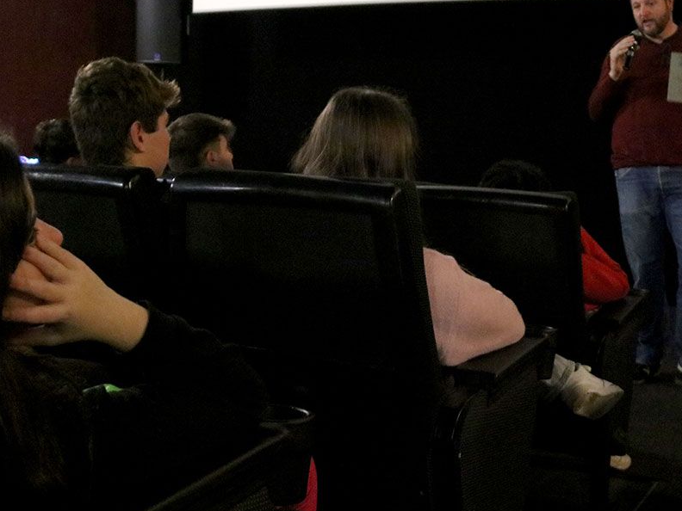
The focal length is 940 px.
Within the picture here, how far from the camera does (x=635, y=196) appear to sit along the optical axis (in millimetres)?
3669

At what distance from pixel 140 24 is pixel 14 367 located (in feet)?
16.1

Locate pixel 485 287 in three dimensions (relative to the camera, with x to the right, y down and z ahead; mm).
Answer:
(247, 55, 1610)

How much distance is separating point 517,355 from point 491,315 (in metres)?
0.08

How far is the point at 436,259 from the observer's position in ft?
5.22

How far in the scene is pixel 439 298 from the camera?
1590mm

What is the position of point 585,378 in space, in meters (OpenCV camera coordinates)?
(0.50, 0.25, 1.93)

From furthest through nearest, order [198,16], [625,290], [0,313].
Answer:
[198,16]
[625,290]
[0,313]

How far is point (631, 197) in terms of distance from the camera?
368 centimetres

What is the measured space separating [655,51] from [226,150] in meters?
1.84

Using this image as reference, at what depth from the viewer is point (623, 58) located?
11.7 feet

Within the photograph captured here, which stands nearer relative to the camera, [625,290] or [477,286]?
[477,286]

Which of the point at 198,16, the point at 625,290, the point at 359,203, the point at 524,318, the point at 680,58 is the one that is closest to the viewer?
the point at 359,203

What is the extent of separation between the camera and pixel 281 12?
18.0 ft

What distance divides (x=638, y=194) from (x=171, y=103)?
2111mm

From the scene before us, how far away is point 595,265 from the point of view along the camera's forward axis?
2.22m

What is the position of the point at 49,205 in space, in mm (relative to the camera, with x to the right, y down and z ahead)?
(-478, -83, 1544)

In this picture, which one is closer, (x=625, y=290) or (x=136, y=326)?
(x=136, y=326)

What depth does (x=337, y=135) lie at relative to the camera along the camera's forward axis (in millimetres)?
1735

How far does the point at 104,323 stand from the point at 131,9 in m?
5.46

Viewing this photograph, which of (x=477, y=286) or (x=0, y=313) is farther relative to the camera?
(x=477, y=286)

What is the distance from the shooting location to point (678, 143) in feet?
11.7

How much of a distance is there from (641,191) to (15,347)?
3095 millimetres
